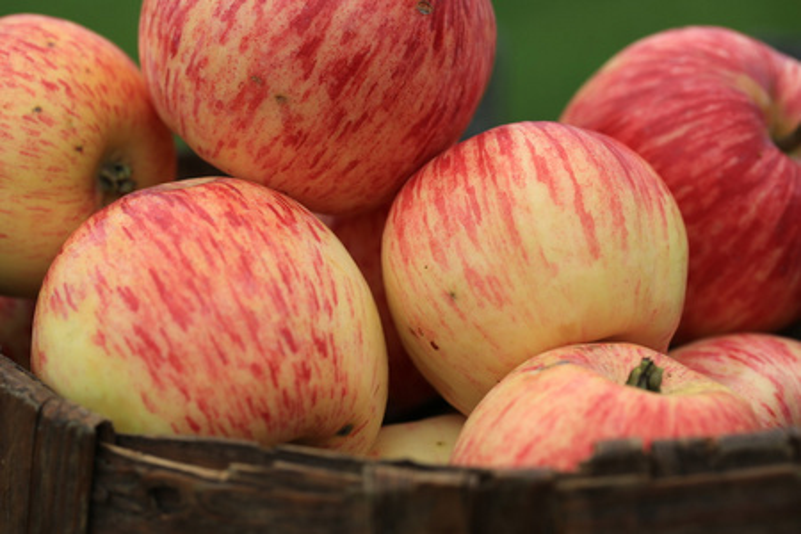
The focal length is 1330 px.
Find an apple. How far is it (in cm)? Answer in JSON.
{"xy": [214, 319], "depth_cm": 27.9}
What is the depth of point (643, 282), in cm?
30.1
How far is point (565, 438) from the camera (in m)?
0.259
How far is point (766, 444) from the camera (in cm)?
23.6
